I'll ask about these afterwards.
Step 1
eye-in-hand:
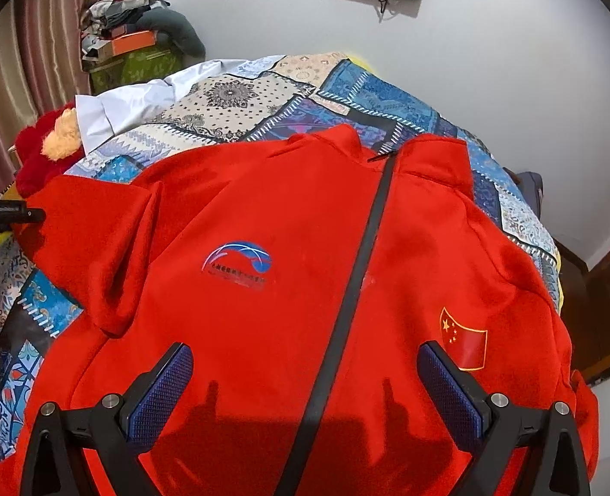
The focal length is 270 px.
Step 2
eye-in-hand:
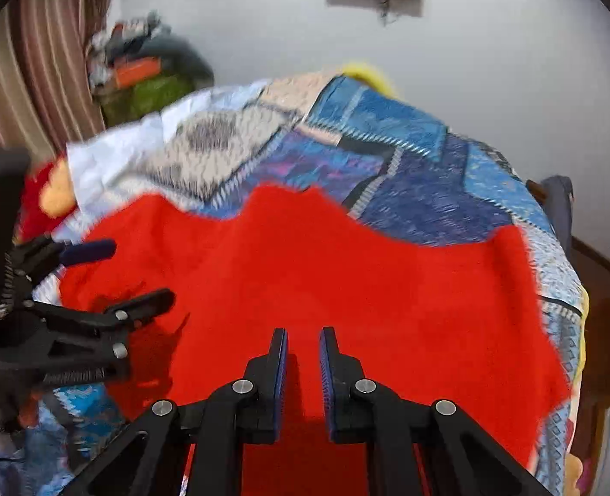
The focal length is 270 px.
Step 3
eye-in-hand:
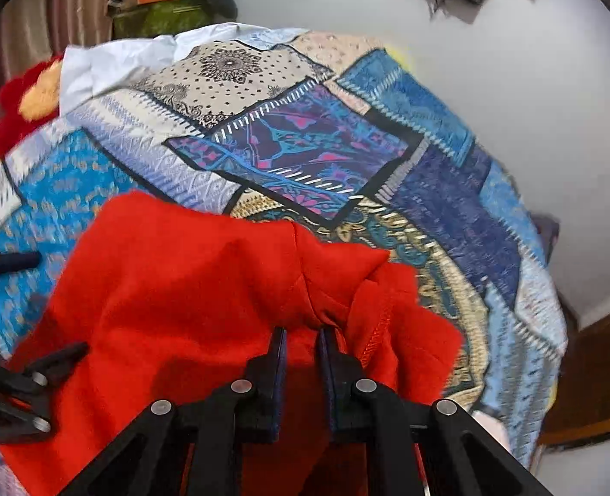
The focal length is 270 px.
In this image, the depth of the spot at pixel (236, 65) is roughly 34.7 centimeters.
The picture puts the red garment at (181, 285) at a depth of 11.6 centimeters.
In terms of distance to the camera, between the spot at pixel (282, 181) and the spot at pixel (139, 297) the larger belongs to the spot at pixel (282, 181).
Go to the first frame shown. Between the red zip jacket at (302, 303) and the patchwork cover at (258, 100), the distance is 42.9 centimeters.
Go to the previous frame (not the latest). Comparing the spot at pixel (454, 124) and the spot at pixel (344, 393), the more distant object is the spot at pixel (454, 124).
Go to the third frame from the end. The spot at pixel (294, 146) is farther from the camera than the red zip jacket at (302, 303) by 9.3 centimeters.
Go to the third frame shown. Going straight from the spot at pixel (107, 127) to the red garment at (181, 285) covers 29.1 centimeters.
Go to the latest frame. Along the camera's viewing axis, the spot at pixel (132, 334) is 11.8 centimeters out.
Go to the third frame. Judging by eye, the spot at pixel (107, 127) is 24.4 centimeters from the camera.
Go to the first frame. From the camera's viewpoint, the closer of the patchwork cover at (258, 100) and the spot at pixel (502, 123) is the patchwork cover at (258, 100).
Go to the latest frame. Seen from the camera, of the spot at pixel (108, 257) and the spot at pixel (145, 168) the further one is the spot at pixel (145, 168).
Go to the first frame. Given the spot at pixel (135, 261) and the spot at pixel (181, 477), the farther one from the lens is the spot at pixel (135, 261).
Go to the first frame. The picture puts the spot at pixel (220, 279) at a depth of 20.6 centimeters.
